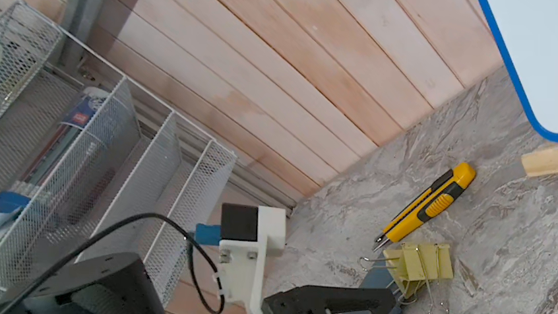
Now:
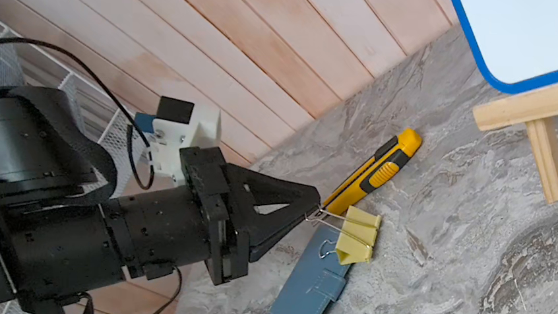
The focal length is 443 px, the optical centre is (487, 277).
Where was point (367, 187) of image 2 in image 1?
[423, 216]
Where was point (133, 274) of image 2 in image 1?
moved
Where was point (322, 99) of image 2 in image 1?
[385, 129]
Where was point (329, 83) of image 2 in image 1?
[392, 114]
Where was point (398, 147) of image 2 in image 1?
[453, 180]
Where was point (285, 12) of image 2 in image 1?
[354, 52]
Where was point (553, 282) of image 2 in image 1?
out of view
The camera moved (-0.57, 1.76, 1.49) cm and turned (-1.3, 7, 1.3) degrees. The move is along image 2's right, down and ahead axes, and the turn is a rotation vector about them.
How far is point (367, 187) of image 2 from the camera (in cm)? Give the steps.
In image 1: (423, 216)
Lens distortion: small, but non-square pixels can throw off triangulation
Depth by eye ≈ 48.6 cm
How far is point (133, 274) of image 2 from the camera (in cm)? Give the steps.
In image 1: it moved, so can't triangulate
Depth by eye ≈ 32.7 cm
